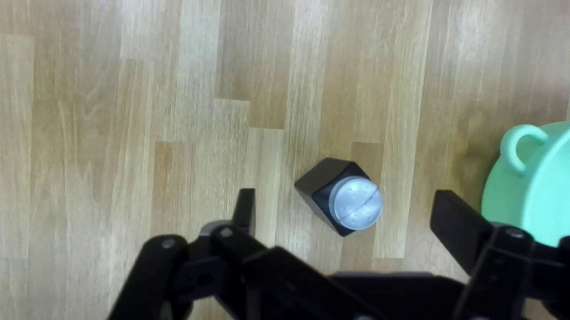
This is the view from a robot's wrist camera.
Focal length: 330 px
The spot at pixel 225,129 is how far from the camera, in inches?
=> 9.5 inches.
Which is closest to the camera between the spot at pixel 299,23 and the spot at pixel 330,206?
=> The spot at pixel 330,206.
Camera distance of the spot at pixel 85,229, in inches?
=> 9.1 inches.
How far does the spot at pixel 41,19 lie from the point of view of this shot, in inches?
=> 8.5 inches.
depth check: the shaker at 323,182 vs the spot at pixel 292,104, which is farther
=> The spot at pixel 292,104.
how far is it the spot at pixel 299,23 to the spot at pixel 225,129
I need it in inches.
=> 3.8 inches.
please estimate depth for the spot at pixel 471,219
I need it in inches.
=> 5.0 inches.
